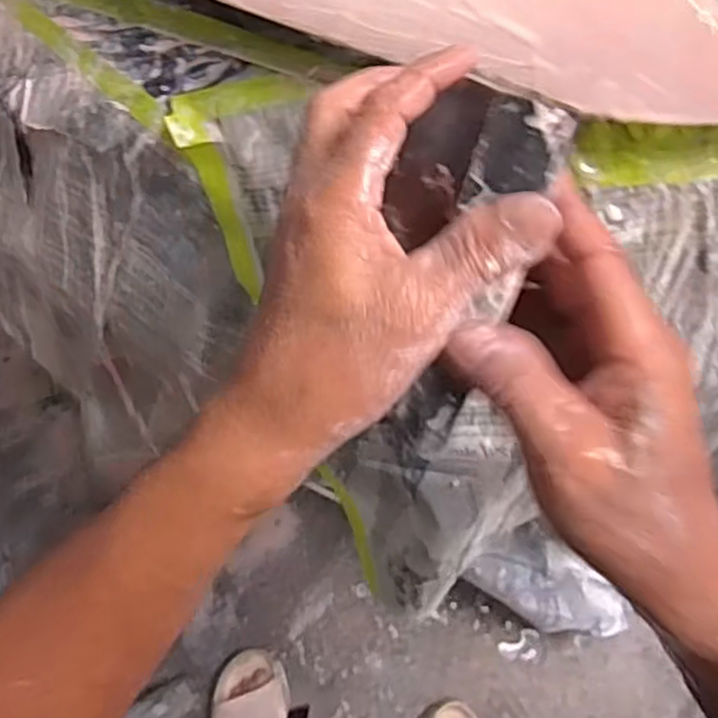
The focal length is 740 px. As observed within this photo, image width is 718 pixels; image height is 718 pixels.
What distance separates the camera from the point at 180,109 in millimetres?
403

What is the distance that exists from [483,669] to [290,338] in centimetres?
122.7

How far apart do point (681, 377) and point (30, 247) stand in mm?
466

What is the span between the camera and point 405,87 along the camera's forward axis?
25.7 cm

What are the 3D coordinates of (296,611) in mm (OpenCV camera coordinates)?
(-114, 387, 1385)

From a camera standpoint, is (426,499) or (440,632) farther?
(440,632)

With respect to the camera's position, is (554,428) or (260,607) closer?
(554,428)

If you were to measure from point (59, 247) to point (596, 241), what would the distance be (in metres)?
0.41

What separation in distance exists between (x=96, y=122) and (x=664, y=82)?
0.32 metres

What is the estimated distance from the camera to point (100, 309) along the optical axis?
0.55 meters

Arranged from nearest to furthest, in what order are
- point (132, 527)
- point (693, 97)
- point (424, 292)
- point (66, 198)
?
point (424, 292)
point (132, 527)
point (693, 97)
point (66, 198)

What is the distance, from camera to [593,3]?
314 mm

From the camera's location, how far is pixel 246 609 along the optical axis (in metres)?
1.37

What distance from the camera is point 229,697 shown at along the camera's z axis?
1309mm

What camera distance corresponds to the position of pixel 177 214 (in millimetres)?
459

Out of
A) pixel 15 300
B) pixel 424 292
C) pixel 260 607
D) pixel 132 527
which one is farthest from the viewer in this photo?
pixel 260 607

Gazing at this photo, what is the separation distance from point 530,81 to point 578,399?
0.469ft

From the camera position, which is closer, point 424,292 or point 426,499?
point 424,292

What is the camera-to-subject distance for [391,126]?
0.848 feet

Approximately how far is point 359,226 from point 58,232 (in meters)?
0.34

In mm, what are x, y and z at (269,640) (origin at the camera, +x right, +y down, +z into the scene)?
(-155, 425, 1366)

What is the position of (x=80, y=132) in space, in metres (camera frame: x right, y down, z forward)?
(-0.178, -0.144, 0.438)

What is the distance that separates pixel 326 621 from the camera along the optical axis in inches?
54.68
